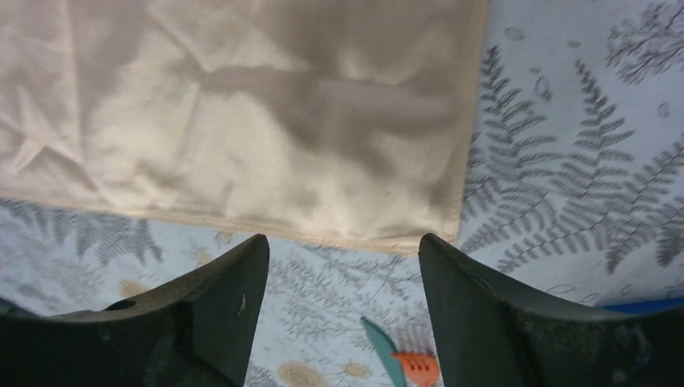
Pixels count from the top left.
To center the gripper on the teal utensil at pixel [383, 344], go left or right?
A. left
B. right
B
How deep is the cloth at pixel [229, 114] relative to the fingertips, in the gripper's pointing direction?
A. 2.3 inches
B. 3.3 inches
A
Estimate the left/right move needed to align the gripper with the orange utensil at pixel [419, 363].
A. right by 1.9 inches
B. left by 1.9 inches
A
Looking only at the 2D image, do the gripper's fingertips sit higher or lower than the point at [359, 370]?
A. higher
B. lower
A
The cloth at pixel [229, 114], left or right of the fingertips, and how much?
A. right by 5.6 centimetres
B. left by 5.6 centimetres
B
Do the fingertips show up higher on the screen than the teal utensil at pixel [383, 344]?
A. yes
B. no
A
